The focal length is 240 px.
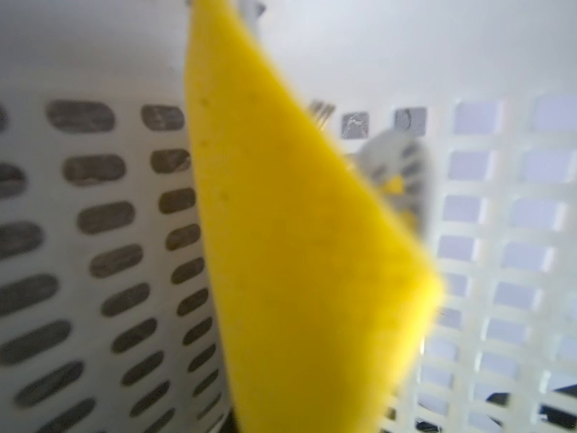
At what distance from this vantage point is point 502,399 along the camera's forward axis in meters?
0.08

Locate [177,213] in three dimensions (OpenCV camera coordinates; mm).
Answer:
(-32, -1, 68)

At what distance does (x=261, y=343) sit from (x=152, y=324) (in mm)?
31

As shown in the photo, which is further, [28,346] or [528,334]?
[528,334]

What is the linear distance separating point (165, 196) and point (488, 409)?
11.7cm

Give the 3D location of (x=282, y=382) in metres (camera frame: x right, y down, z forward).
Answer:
(-0.002, 0.042, 0.067)

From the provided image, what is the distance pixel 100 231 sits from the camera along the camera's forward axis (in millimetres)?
55

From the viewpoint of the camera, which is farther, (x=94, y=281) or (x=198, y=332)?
(x=198, y=332)

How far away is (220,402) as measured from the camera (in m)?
0.09

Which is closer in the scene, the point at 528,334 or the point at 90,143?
the point at 90,143

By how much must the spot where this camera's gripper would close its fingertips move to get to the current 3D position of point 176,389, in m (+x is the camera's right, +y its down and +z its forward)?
(-0.031, 0.002, -0.018)

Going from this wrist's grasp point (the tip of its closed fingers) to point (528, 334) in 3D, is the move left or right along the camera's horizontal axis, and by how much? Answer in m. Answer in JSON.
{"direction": "right", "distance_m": 0.072}

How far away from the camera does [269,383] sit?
68mm

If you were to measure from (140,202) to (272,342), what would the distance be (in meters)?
0.05

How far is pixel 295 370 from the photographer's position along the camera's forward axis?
0.218 feet

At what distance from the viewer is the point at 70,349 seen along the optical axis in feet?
0.18

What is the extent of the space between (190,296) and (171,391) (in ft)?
0.09

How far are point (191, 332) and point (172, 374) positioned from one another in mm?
12

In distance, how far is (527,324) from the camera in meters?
0.07

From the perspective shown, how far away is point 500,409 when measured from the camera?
0.260 feet

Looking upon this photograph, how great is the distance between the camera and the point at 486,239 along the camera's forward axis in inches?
2.67

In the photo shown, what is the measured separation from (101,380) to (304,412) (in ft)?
0.17

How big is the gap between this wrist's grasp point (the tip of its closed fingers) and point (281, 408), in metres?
0.03

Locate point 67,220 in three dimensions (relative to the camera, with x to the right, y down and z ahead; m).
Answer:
(-0.047, 0.001, 0.050)
